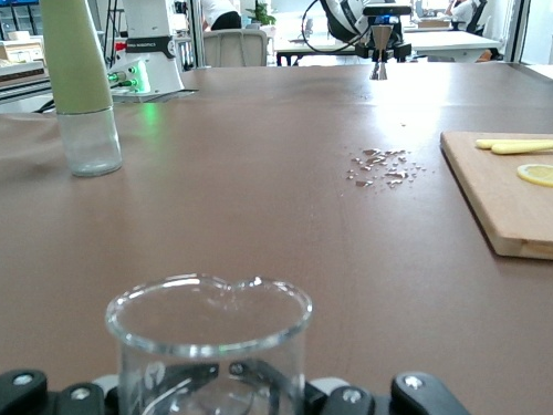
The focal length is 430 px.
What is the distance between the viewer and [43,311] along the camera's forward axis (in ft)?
0.950

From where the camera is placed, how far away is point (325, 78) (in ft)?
4.363

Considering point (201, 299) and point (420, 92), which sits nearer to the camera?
point (201, 299)

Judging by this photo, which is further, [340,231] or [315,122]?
[315,122]

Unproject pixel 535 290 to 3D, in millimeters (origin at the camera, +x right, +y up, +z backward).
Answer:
(179, -57, -302)

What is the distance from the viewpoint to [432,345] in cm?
25.4

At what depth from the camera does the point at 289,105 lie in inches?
36.79

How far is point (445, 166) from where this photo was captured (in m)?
0.542

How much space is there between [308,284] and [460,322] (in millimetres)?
102

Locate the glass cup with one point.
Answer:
(209,358)

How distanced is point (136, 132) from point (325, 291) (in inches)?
22.33

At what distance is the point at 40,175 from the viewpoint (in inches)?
21.89

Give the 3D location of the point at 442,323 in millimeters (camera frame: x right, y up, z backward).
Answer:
(104, -73, -272)

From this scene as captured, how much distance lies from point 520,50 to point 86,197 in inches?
60.28

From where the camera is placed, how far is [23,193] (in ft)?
1.634

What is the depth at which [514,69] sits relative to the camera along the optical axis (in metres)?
1.347

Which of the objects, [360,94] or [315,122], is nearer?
[315,122]

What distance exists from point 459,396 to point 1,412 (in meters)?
0.206
